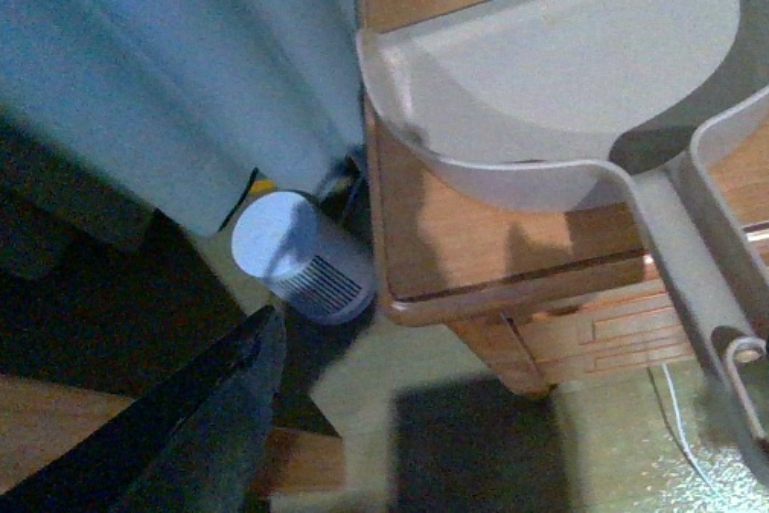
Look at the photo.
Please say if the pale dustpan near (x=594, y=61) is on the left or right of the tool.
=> right
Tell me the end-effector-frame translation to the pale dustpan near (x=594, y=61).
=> 6.0 centimeters to the right / 3.0 centimeters down / 25.6 centimeters forward
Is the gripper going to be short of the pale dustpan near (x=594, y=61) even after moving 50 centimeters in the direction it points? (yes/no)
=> no
